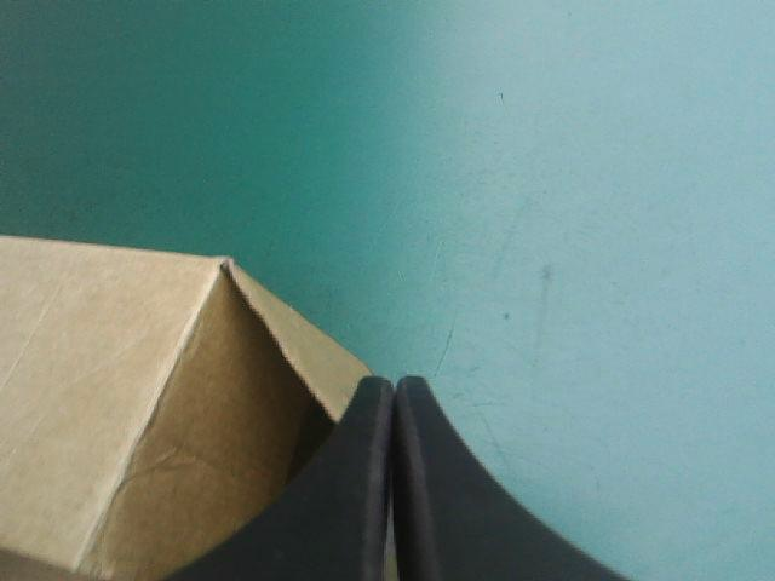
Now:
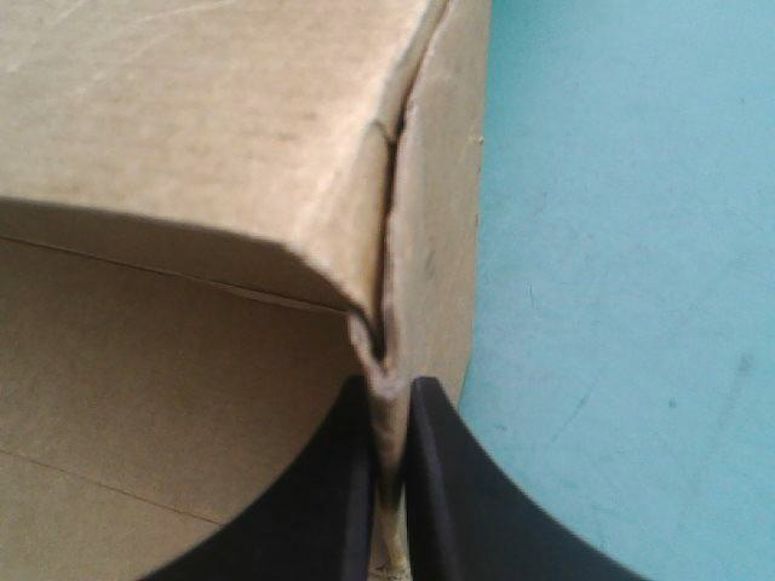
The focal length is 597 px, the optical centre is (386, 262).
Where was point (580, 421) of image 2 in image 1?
[452, 351]
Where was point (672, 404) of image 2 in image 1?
[507, 317]
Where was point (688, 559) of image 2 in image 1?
[544, 413]
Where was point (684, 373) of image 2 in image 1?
[510, 294]
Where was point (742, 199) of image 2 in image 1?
[517, 165]
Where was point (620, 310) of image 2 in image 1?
[458, 268]
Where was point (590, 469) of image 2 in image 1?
[466, 379]
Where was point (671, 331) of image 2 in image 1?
[494, 269]
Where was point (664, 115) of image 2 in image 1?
[452, 126]
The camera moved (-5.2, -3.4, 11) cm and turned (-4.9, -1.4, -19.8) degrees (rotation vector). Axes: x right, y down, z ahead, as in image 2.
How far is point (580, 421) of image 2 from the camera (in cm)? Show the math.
Match in image 1: (452, 351)
Lens distortion: small
With the camera's turn undone = (452, 351) rotated by (4.9, 1.4, 19.8) degrees = (441, 320)
Disparity in x = 441 - 580 = -139 px
Pixels from centre = 441 - 386 = 55 px
Depth = (focal length · move right - pixels from centre · move ahead) / disparity = (597 · (-5.2) - 55 · 11) / (-139) = (-3104.4 - 605) / (-139) = -3709.4 / (-139) = 26.7 cm
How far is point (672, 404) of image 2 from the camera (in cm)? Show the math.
Match in image 1: (507, 317)
Lens distortion: small
With the camera's turn undone = (507, 317) rotated by (4.9, 1.4, 19.8) degrees = (504, 307)
Disparity in x = 504 - 672 = -168 px
Pixels from centre = 504 - 386 = 118 px
Depth = (focal length · move right - pixels from centre · move ahead) / disparity = (597 · (-5.2) - 118 · 11) / (-168) = (-3104.4 - 1298) / (-168) = -4402.4 / (-168) = 26.2 cm
